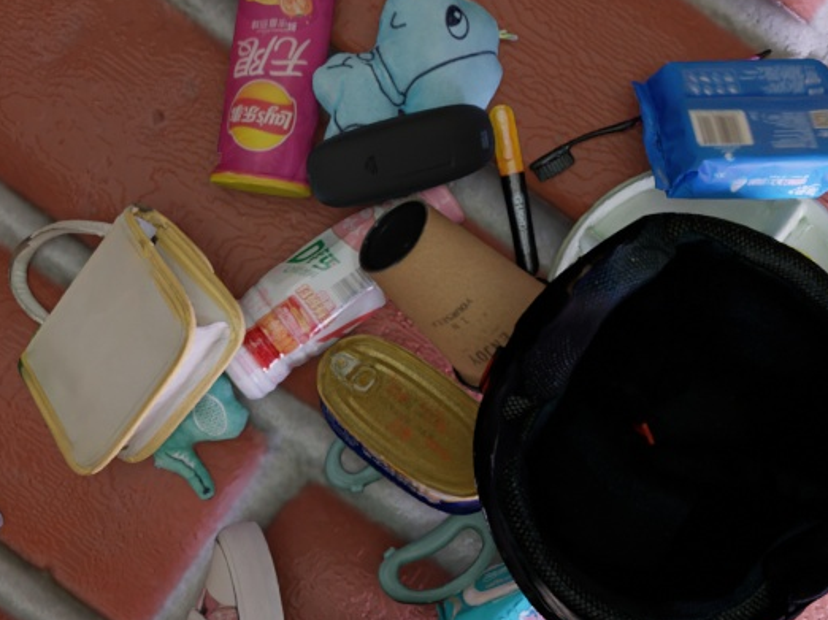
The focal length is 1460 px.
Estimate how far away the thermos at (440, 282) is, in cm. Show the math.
Edge pixels: (367, 233), (509, 336)
True span across the view ≈ 11.7 cm
Span in pixels = √((509 − 367)² + (336 − 233)²) = 175 px
Depth = focal length × true span / span in pixels = 1460 × 11.7 / 175 = 97.6 cm
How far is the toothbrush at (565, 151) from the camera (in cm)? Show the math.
Edge pixels: (535, 178), (767, 49)
True span across the view ≈ 18.7 cm
Span in pixels = √((767 − 535)² + (178 − 49)²) = 265 px
Depth = focal length × true span / span in pixels = 1460 × 18.7 / 265 = 103.0 cm
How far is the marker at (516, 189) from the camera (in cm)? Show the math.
Edge pixels: (498, 104), (532, 274)
True span across the view ≈ 12.3 cm
Span in pixels = √((532 − 498)² + (274 − 104)²) = 173 px
Depth = focal length × true span / span in pixels = 1460 × 12.3 / 173 = 103.8 cm
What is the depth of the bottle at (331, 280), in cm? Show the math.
Edge pixels: (226, 370), (455, 197)
True span across the view ≈ 19.9 cm
Span in pixels = √((455 − 226)² + (370 − 197)²) = 287 px
Depth = focal length × true span / span in pixels = 1460 × 19.9 / 287 = 101.2 cm
